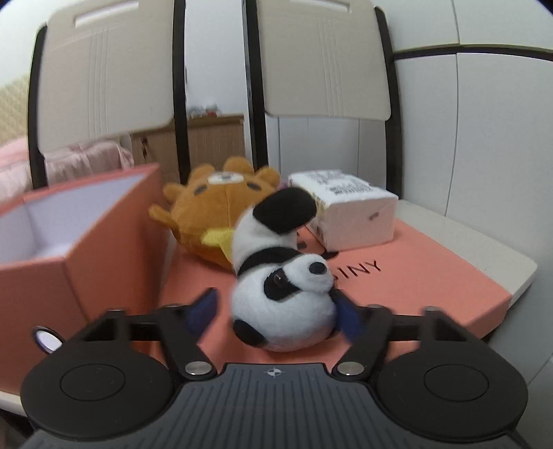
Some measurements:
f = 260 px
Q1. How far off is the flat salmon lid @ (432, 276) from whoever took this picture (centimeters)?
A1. 21.1

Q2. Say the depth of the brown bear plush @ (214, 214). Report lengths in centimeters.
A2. 20.8

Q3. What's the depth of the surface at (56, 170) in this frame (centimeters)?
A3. 44.9

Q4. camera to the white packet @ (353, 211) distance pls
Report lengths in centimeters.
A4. 25.1

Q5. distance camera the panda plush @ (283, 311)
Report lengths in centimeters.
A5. 11.8

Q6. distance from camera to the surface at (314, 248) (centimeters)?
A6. 27.3

